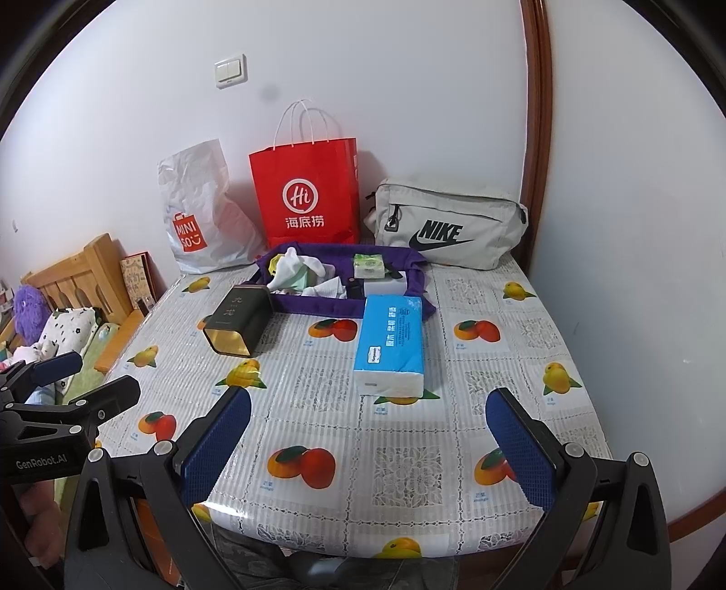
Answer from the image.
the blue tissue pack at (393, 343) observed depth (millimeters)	361
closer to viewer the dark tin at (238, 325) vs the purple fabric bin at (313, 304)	dark tin
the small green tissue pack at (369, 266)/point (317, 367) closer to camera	point (317, 367)
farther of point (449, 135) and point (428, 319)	point (449, 135)
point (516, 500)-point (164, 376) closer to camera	point (516, 500)
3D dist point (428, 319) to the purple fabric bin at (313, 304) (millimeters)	203
